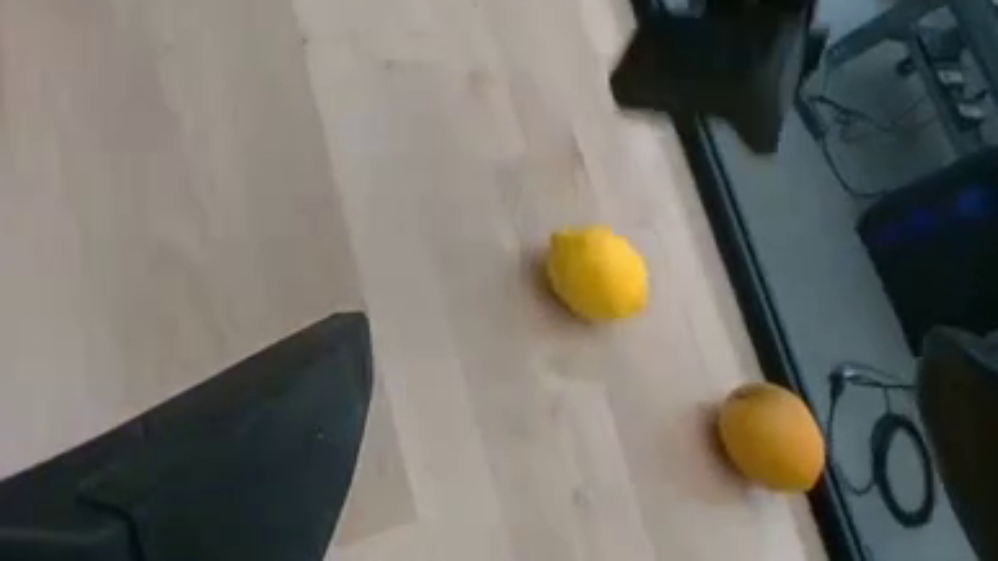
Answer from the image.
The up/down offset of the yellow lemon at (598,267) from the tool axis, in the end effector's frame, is 14.3 cm down.
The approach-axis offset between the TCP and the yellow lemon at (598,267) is 33.8 cm.
